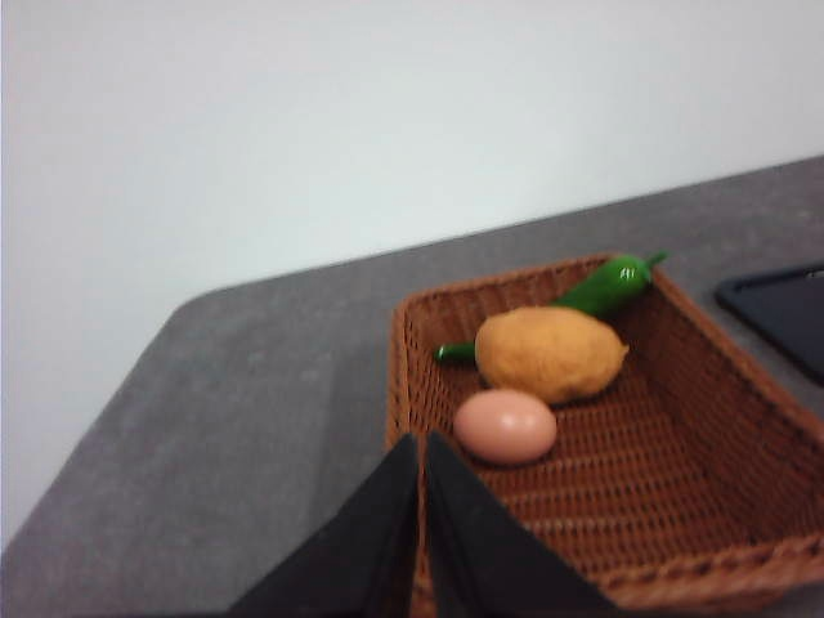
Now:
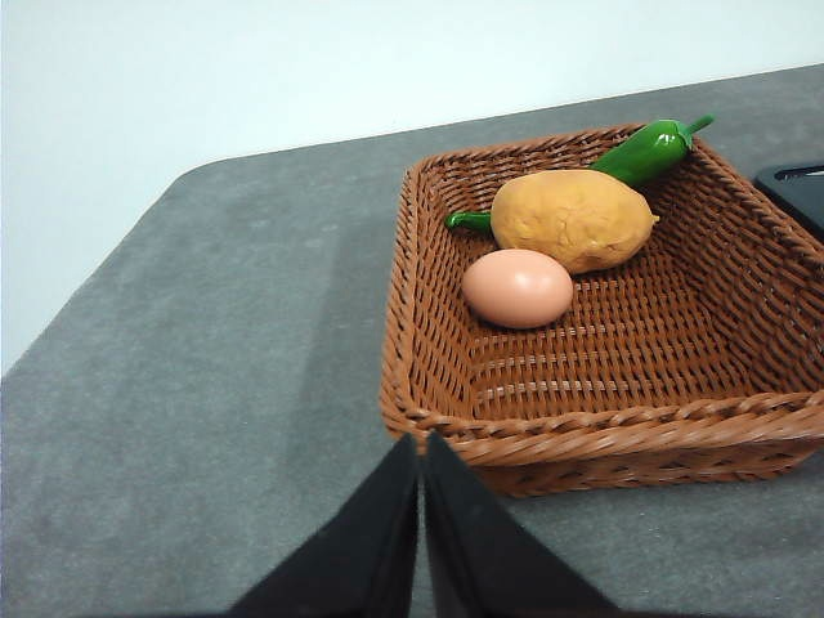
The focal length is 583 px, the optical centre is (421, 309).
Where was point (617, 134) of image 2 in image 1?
[584, 265]
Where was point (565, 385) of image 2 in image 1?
[558, 524]
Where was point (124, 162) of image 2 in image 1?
[123, 299]
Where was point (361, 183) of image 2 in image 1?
[351, 308]
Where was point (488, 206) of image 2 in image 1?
[472, 340]
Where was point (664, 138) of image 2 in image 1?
[626, 273]
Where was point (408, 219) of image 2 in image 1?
[398, 362]
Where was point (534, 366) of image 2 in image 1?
[528, 504]
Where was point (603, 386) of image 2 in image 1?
[593, 524]
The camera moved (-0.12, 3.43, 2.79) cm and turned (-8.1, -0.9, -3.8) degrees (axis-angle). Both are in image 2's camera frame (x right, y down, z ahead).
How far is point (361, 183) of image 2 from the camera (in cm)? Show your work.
Match in image 1: (351, 308)
Lens distortion: small
With the camera's turn undone = (351, 308) rotated by (8.1, 0.9, 3.8) degrees = (363, 221)
Shift in y = 221 − 183 = 38 px
Pixels from centre = 221 − 309 = -88 px
Depth = (focal length × move down − pixels from centre × move ahead) ÷ shift = (583 × 3.43 − (-88) × 2.79) ÷ 38 = (1999.69 − (-245.52)) ÷ 38 = 2245.21 ÷ 38 = 59.1 cm
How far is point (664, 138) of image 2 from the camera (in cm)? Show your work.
Match in image 1: (626, 273)
Lens distortion: small
With the camera's turn undone = (626, 273) rotated by (8.1, 0.9, 3.8) degrees = (645, 203)
Shift in y = 203 − 138 = 65 px
Pixels from centre = 203 − 309 = -106 px
Depth = (focal length × move down − pixels from centre × move ahead) ÷ shift = (583 × 3.43 − (-106) × 2.79) ÷ 65 = (1999.69 − (-295.74)) ÷ 65 = 2295.43 ÷ 65 = 35.3 cm
